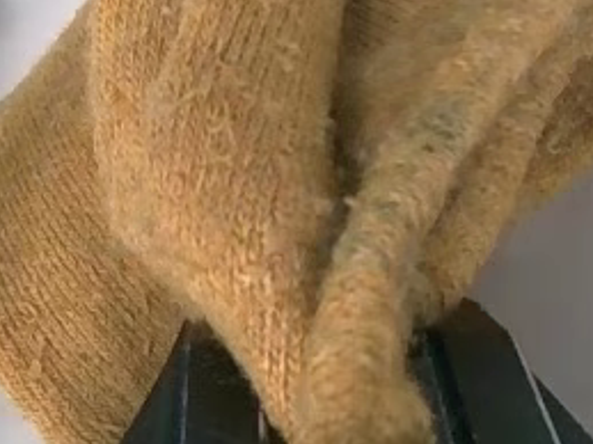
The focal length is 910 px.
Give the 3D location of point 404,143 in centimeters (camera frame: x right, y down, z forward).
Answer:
(0.8, -0.6, 7.1)

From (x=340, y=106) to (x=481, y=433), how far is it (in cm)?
3.2

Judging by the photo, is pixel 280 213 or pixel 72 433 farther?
pixel 72 433

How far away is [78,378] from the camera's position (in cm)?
9.6

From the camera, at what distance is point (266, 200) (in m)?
0.07

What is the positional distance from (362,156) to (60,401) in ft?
0.15

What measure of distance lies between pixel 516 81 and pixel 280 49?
1.9 centimetres

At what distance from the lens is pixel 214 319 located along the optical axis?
7.0 centimetres

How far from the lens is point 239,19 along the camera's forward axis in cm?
7.5

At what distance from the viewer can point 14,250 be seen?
0.10m

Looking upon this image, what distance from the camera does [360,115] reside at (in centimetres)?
7.9

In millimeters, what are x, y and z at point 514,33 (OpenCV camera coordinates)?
(17, -15, 74)

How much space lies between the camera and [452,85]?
0.07 m

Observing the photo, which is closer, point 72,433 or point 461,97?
point 461,97

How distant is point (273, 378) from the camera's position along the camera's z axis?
6.5 cm

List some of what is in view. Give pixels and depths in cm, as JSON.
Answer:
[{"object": "mustard sock", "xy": [310, 136], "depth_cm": 7.3}]
